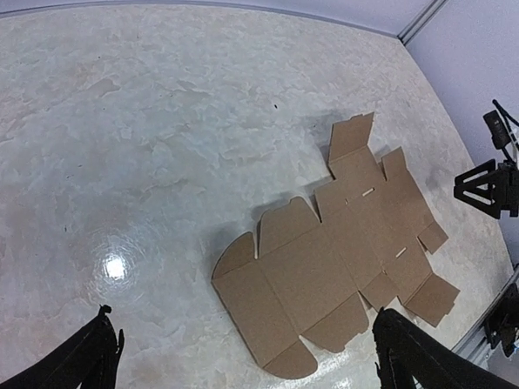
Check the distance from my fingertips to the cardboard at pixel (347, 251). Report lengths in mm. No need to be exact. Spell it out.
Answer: three hundred fourteen millimetres
